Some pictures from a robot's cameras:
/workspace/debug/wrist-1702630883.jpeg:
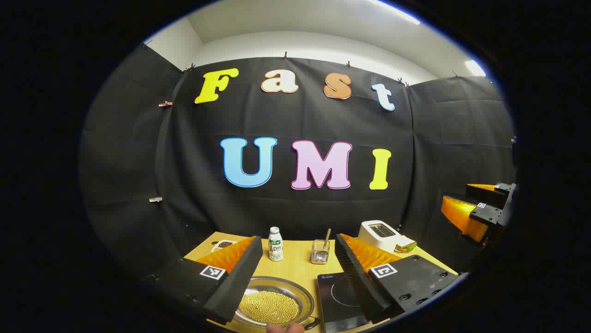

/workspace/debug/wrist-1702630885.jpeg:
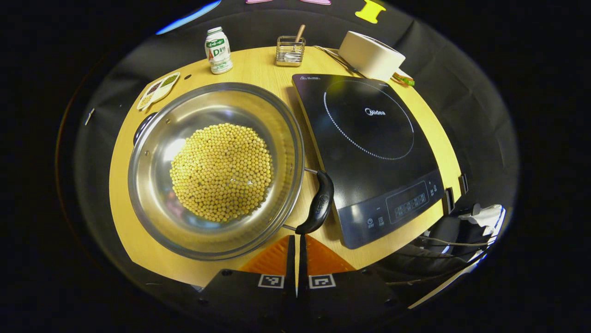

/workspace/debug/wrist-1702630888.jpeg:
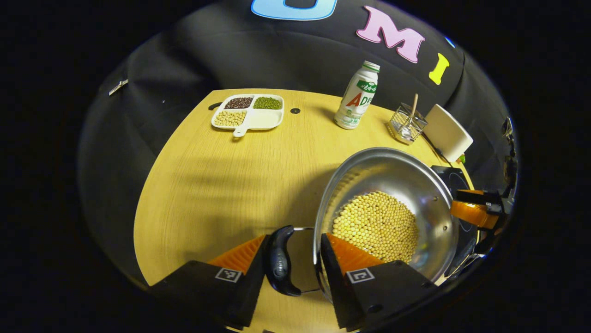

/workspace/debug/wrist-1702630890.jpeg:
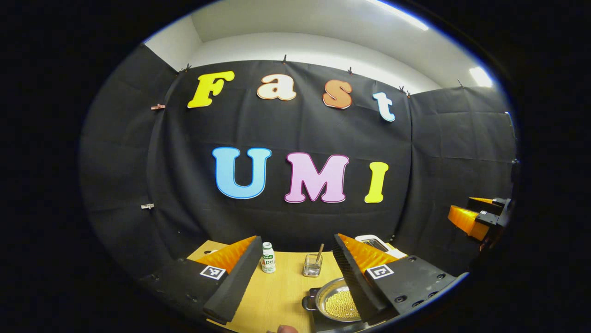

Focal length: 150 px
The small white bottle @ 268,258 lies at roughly 0.50 m from the camera.
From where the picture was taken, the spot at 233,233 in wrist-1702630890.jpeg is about 0.73 m away.
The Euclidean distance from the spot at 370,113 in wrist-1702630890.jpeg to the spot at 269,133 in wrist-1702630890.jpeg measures 0.65 m.
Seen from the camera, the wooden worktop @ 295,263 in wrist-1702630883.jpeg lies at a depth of 0.53 m.
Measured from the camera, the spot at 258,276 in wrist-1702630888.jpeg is 0.07 m away.
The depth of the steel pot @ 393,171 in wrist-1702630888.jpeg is 0.21 m.
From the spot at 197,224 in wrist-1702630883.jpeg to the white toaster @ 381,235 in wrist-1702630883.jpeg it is 1.02 m.
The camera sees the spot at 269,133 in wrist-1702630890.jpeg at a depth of 0.74 m.
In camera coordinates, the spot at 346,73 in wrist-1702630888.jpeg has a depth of 0.42 m.
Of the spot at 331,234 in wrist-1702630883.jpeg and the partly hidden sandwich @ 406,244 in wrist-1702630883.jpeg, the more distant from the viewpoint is the spot at 331,234 in wrist-1702630883.jpeg.
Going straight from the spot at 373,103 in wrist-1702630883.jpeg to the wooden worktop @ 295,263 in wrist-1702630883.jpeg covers 1.14 m.
